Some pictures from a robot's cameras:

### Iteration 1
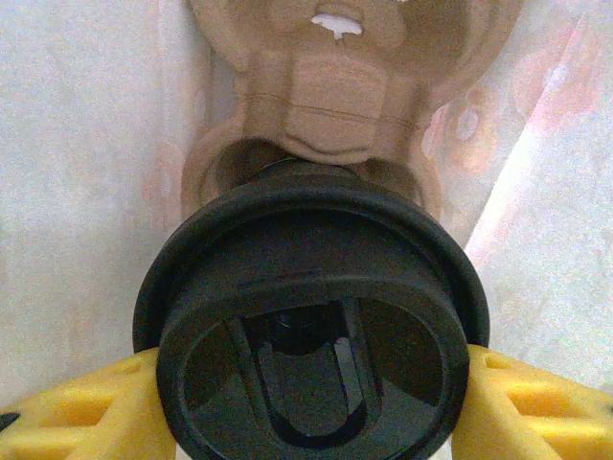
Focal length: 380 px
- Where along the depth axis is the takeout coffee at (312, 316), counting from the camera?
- Estimated at 3.2 in.
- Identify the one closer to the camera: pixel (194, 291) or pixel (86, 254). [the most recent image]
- Pretty sure it's pixel (194, 291).
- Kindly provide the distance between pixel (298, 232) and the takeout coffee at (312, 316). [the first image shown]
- 0.7 in or so.

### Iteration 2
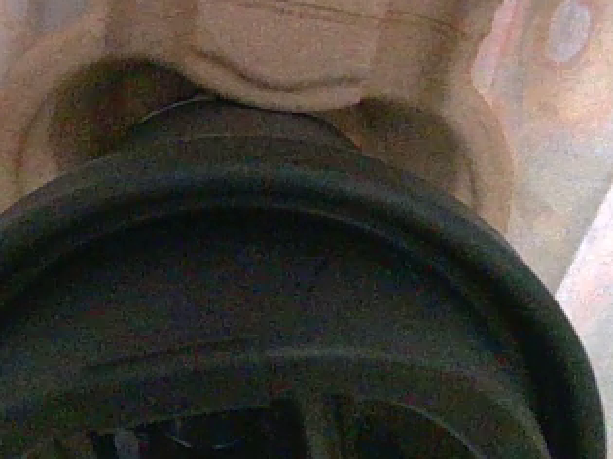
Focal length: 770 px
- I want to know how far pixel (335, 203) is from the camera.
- Estimated at 3.4 in.
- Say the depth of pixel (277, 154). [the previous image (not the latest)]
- It's 5.9 in away.

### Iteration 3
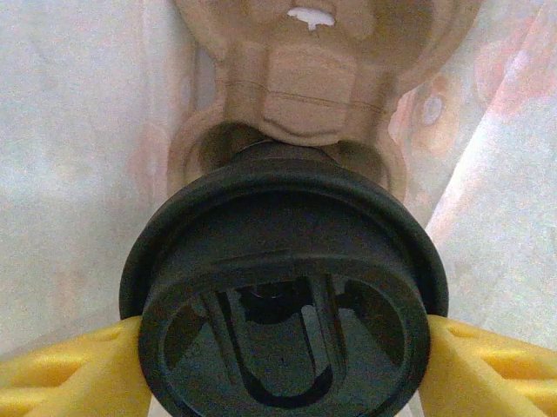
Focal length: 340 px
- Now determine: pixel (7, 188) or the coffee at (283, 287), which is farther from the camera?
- My answer is pixel (7, 188).
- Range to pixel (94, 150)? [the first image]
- Roughly 6.8 in from the viewpoint.

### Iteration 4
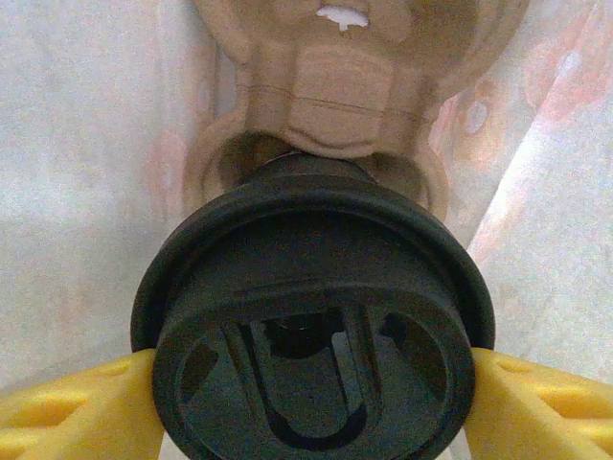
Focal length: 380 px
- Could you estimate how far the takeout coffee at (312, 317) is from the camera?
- Roughly 3.1 in.
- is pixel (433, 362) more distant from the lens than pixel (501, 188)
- Nope.
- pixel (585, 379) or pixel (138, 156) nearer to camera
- The closer one is pixel (585, 379).
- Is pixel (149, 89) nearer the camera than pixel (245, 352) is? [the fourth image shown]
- Nope.

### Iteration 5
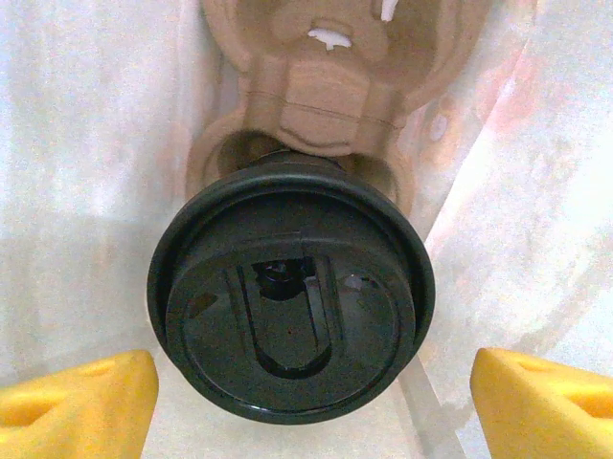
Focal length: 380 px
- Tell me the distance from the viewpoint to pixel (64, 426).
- Somewhere near 2.4 in.

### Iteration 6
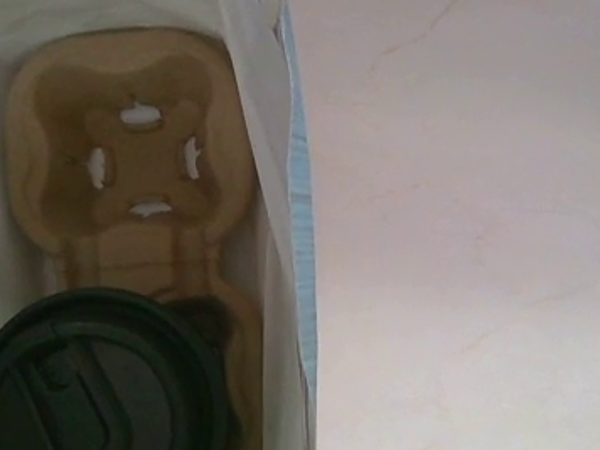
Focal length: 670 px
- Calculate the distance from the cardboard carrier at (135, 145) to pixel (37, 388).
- Somewhere around 5.2 in.
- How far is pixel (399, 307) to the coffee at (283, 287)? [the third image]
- Just about 1.0 in.
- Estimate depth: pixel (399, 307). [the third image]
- Roughly 3.0 in.
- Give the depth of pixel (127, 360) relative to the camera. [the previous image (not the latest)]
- Roughly 3.3 in.
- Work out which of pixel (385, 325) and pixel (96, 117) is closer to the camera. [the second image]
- Going with pixel (385, 325).
